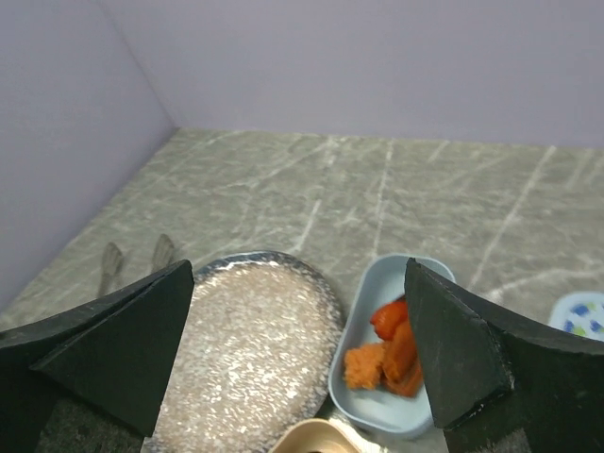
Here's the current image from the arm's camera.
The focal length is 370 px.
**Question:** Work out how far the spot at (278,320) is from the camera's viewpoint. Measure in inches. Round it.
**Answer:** 18

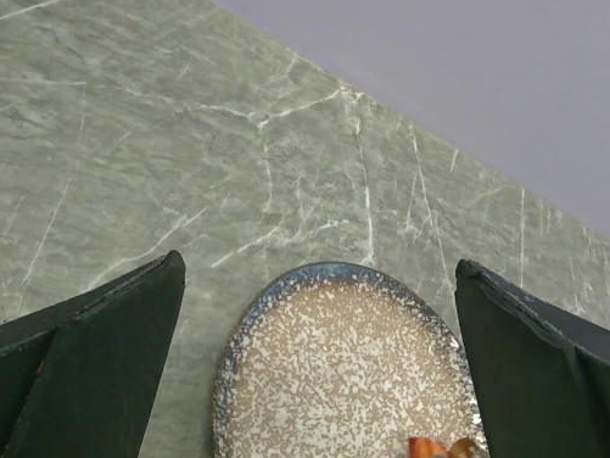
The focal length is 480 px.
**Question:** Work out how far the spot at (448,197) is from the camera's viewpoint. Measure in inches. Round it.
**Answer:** 25

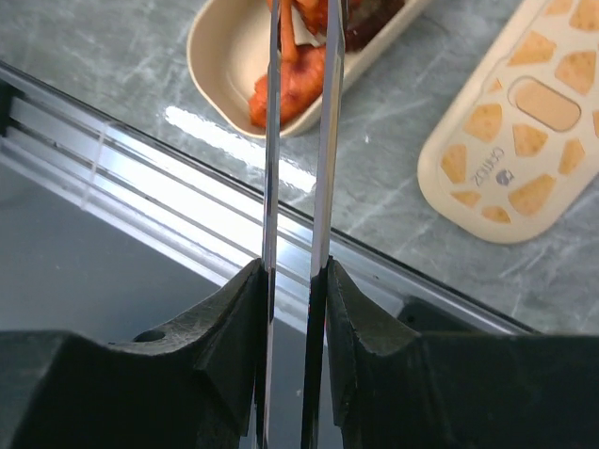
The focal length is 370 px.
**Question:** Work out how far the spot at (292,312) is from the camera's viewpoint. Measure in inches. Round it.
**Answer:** 13

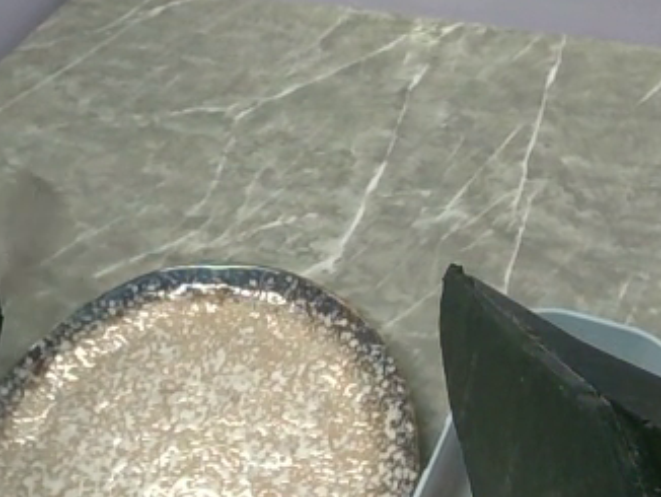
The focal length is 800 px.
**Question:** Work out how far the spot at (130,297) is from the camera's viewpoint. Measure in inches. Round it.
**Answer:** 21

